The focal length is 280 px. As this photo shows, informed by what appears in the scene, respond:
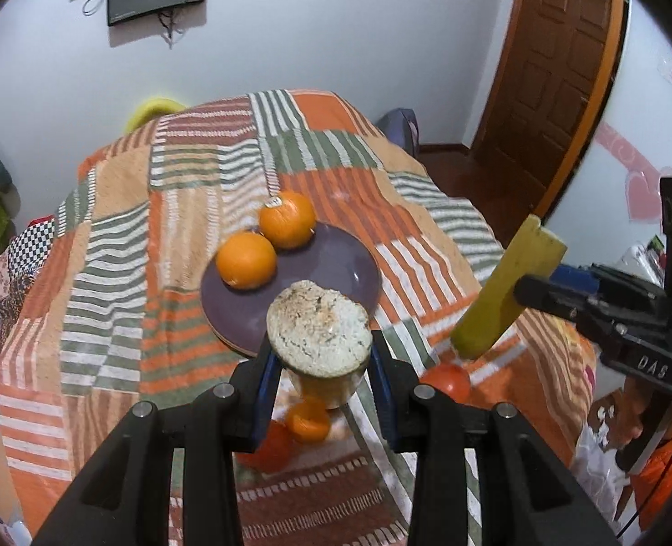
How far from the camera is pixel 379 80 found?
1259mm

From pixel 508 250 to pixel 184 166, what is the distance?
0.45 metres

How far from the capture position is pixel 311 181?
16.65 inches

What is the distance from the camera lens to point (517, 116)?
4.637 feet

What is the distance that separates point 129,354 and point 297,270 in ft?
0.70

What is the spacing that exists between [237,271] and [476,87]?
219.4cm

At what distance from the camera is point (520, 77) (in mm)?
1227

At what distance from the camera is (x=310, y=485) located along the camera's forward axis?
0.566 feet

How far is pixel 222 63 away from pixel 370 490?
136.1 centimetres

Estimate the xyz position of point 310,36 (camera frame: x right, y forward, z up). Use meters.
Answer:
(-0.104, 0.926, 1.071)

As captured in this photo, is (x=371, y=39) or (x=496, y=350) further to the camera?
(x=371, y=39)

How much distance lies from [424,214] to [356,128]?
28.6 centimetres

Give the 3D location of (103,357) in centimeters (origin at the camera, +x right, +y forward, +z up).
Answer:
(-24.5, 20.9, -9.2)

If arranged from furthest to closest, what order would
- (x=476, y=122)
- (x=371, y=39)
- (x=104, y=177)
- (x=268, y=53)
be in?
(x=476, y=122)
(x=371, y=39)
(x=268, y=53)
(x=104, y=177)

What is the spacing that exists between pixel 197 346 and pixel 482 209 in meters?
1.74

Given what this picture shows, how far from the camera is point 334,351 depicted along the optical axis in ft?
0.33

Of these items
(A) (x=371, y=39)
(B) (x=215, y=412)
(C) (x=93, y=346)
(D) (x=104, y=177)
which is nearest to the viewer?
(B) (x=215, y=412)

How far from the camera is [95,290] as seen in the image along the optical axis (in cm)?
26.2

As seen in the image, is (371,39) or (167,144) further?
(371,39)

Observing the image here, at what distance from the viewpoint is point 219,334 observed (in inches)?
9.43

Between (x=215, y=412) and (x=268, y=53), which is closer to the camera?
(x=215, y=412)

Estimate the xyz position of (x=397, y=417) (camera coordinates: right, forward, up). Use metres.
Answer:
(0.018, 0.073, -0.042)

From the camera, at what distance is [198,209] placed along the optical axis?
1.196 feet
